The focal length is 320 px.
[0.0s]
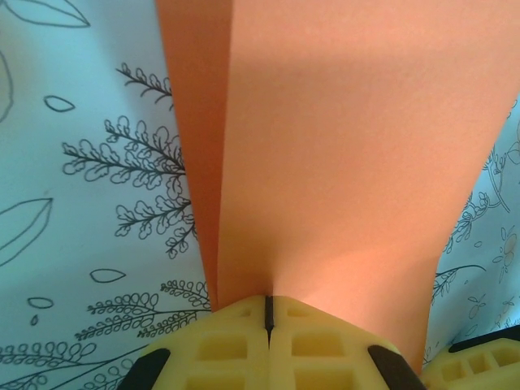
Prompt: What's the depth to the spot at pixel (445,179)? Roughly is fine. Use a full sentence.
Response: In this image, the depth of the spot at pixel (445,179) is roughly 127 mm.

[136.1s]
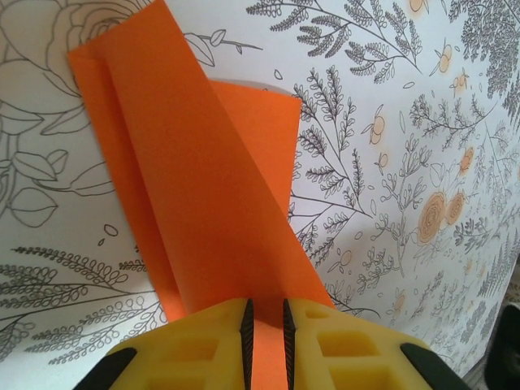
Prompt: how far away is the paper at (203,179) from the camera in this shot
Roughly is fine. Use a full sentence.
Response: The paper at (203,179) sits 82 mm from the camera.

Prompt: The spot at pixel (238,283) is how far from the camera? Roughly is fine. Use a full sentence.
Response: From the lens, the spot at pixel (238,283) is about 92 mm away.

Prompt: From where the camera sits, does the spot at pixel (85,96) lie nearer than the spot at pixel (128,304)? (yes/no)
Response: Yes

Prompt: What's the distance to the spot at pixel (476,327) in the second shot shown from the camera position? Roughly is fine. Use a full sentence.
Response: The spot at pixel (476,327) in the second shot shown lies at roughly 413 mm from the camera.

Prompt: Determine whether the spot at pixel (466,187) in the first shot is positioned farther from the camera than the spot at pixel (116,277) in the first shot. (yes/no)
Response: Yes

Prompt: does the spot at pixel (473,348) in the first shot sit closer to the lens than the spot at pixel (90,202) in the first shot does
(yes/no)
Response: No

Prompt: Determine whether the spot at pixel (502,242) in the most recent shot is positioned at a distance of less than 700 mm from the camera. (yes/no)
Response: Yes

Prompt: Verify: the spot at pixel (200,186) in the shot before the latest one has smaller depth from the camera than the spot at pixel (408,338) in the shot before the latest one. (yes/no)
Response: Yes

